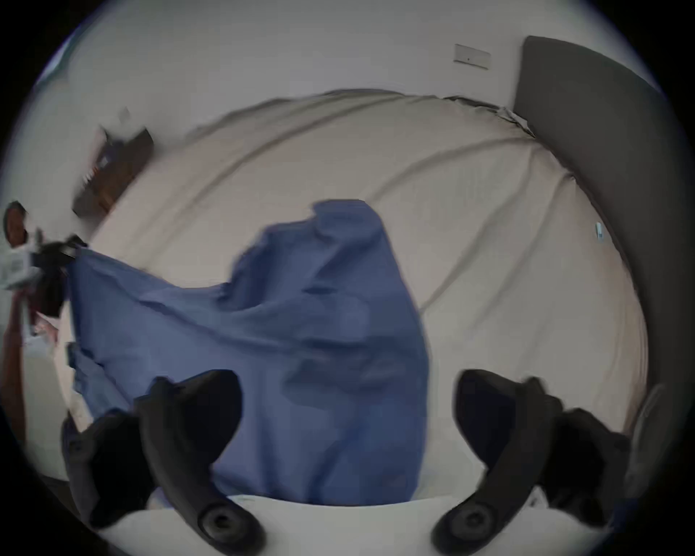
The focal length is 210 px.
**For this image, determine the depth of the point at (396,121). No need to be exact. Tell me briefly.**
The camera is 453 mm from the point at (396,121).

**Tell me which of the point at (240,124) and the point at (308,255) is more distant from the lens. Tell me briefly.**
Farther: the point at (240,124)

**Which is closer to the camera if you compare the point at (388,357) and the point at (475,129)? Tell me briefly.**
the point at (388,357)

**The point at (399,383) — depth? No need to be exact. Tell me briefly.**
Estimated at 169 mm.

**From this vantage point, how far off is the point at (405,336)? No need to be exact. Tell me briefly.**
Depth: 186 mm.

**I need the actual distance from the point at (396,121) to the point at (388,357), not the on-screen one. No need to be exact. Tell me briefly.**
Somewhere around 587 mm.

